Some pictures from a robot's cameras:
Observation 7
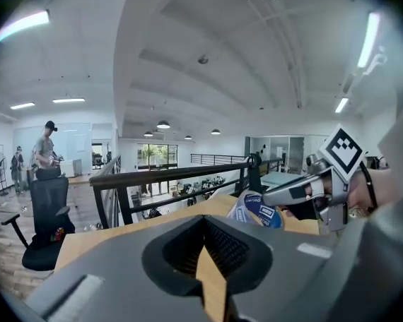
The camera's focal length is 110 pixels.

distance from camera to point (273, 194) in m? 0.15 m.
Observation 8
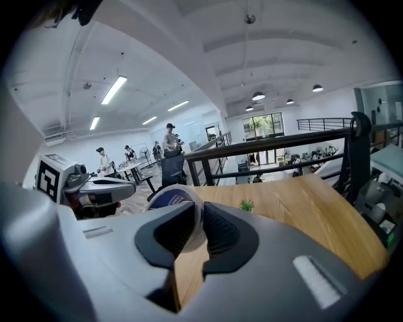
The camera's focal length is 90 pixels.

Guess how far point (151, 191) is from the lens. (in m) 2.66 m.
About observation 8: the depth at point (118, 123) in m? 4.47 m.
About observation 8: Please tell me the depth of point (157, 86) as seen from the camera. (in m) 3.37 m.
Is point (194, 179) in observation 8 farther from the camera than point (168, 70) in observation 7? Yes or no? No.
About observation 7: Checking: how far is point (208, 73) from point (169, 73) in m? 1.34 m.
